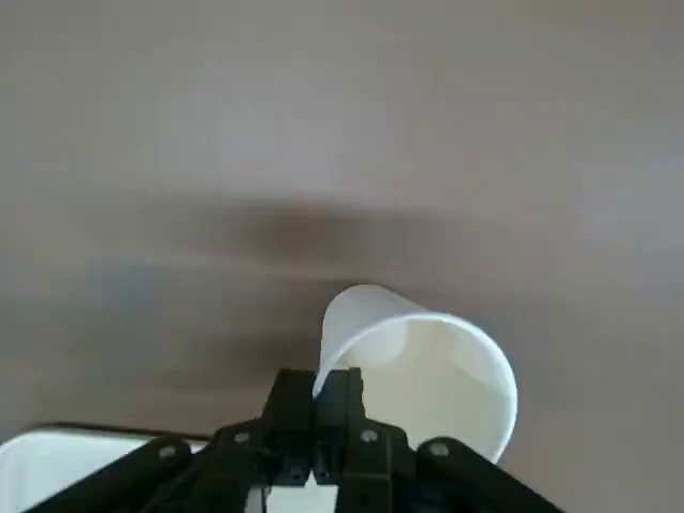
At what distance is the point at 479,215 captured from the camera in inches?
9.85

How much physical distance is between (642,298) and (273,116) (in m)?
0.26

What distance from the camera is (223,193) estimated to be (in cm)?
23.3

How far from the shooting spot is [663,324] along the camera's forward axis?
0.904ft

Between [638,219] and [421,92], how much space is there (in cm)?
16.2

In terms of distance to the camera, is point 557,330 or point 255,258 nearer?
point 255,258

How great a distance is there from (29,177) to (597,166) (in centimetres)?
32.6

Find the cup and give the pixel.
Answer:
(428, 364)

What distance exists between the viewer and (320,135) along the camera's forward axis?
0.23 metres

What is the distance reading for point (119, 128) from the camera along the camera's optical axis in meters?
0.22

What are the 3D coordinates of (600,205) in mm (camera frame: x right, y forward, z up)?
(162, 258, 32)

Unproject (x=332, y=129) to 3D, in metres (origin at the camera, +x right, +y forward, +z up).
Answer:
(-0.005, 0.234, 0.071)

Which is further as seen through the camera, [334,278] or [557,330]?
[557,330]

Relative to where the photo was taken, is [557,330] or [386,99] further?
[557,330]

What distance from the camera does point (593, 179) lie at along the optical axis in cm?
25.4

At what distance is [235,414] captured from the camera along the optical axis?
25.3 cm

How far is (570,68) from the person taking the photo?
242 mm

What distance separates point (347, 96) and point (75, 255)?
17.5 centimetres
